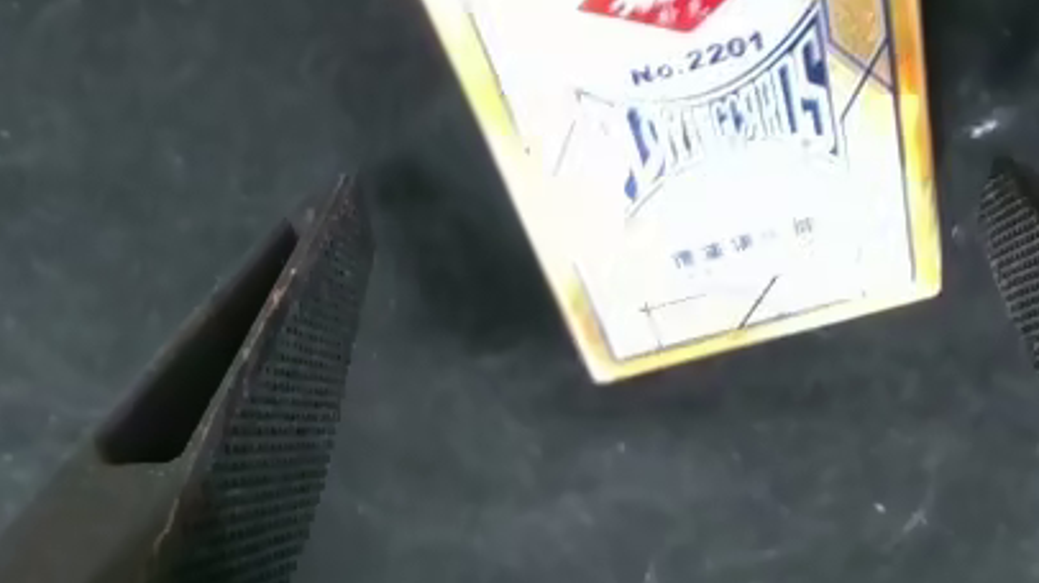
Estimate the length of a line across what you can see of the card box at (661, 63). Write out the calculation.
Actual size: about 6.2 cm
Edge pixels: (461, 79), (920, 43)
Size in the image = sqrt((920 - 461)^2 + (79 - 43)^2) = 460 px
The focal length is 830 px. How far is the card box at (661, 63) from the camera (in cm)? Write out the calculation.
Distance from the camera = focal length * actual size / size in the image = 830 * 6.2 / 460 = 11.2 cm
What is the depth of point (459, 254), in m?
0.145
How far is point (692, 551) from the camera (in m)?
0.198
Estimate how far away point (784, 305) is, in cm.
13.6
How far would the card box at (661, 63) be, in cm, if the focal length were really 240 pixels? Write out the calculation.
Distance from the camera = focal length * actual size / size in the image = 240 * 6.2 / 460 = 3.2 cm
